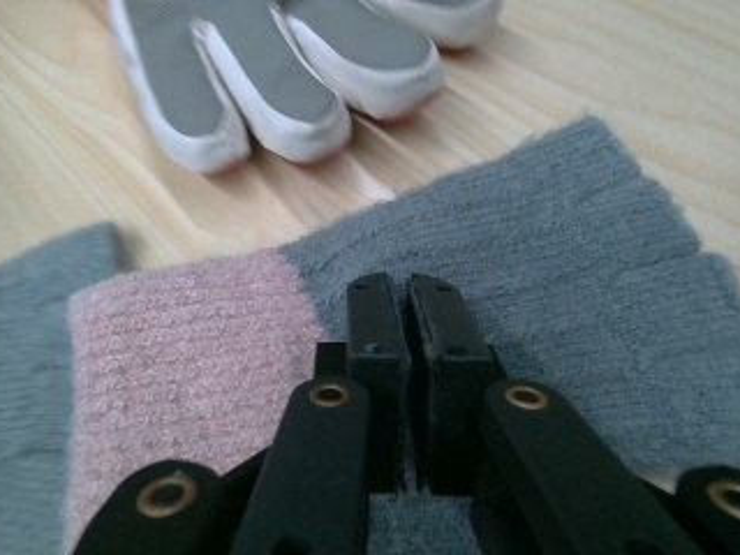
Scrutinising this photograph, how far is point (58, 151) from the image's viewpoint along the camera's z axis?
182mm

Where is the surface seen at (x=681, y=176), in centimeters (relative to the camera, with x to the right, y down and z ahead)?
(9.3, -3.0, 15.4)

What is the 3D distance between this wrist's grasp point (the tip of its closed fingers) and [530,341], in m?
0.032

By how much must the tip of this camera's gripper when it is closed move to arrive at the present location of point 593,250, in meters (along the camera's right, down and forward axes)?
(0.051, -0.013, 0.014)

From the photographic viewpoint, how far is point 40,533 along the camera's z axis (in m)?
0.095

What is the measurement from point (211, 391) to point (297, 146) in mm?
75

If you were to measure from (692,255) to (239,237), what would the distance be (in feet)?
0.403

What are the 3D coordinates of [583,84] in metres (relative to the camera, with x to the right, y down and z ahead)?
(0.073, -0.066, 0.174)

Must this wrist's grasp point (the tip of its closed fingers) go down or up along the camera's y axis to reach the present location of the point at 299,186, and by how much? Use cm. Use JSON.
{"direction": "up", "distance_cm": 3.7}

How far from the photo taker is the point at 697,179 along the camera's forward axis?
6.03 inches

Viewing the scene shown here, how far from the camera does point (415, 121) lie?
17.3 cm

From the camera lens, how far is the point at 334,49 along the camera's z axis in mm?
152

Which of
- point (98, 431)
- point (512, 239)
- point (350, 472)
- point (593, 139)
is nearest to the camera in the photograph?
point (350, 472)

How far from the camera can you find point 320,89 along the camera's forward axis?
14.7cm

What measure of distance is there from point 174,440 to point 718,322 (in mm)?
116

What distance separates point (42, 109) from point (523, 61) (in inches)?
7.33

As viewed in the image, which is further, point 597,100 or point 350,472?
point 597,100

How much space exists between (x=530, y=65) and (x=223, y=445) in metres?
0.161

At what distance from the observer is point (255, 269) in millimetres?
134

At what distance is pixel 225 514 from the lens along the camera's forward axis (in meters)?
0.055

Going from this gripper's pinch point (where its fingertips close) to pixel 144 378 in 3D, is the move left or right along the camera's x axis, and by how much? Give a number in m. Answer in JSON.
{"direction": "left", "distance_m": 0.054}

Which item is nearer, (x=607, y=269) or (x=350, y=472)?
(x=350, y=472)

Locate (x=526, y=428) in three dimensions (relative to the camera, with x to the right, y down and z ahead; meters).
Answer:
(0.019, 0.019, 0.062)

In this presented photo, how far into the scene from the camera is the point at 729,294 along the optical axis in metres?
0.116

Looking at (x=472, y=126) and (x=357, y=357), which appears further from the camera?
(x=472, y=126)

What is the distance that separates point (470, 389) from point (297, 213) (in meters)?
0.101

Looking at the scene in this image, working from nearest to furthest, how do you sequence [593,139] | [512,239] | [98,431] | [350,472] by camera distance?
[350,472] < [98,431] < [512,239] < [593,139]
